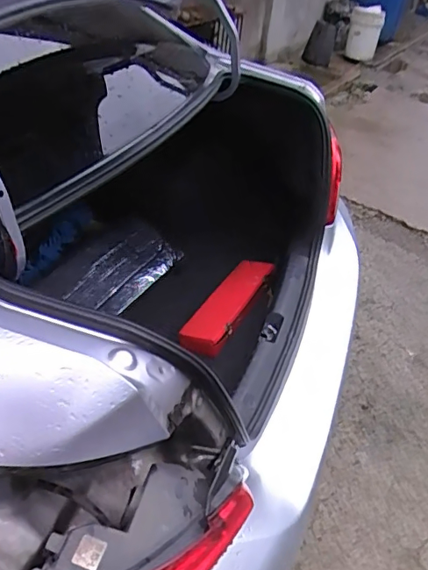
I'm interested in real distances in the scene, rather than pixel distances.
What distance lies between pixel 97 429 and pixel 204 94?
3.234ft

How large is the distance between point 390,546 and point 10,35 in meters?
1.693

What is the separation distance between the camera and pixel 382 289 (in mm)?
2702

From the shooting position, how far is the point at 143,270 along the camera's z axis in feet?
5.267

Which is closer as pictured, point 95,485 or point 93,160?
point 95,485

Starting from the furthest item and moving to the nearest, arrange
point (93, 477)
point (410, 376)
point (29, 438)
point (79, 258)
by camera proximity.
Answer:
point (410, 376) > point (79, 258) > point (93, 477) > point (29, 438)

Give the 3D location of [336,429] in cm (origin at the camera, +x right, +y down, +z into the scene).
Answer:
(45.4, 53.6, 186.2)

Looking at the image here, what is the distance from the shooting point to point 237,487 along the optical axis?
23.37 inches

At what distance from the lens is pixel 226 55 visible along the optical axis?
1.545 metres

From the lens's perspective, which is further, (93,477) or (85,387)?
(93,477)

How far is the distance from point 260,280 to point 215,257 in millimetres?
282

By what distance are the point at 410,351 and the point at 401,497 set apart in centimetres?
78.2

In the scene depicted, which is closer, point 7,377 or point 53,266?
point 7,377

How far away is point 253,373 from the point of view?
110.5cm

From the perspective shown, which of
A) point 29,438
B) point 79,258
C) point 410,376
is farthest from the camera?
point 410,376

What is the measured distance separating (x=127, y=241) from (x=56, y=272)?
25.4cm

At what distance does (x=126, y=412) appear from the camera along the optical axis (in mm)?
541

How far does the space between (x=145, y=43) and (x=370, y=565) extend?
5.566 feet

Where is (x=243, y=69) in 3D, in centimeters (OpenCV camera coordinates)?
(8.9, -64.7, 156.0)

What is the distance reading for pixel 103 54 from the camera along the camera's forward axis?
1.360 metres

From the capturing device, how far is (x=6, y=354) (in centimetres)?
53.0

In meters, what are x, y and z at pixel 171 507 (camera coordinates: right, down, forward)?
(-0.047, 0.245, 0.554)

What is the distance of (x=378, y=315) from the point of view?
2.504 m
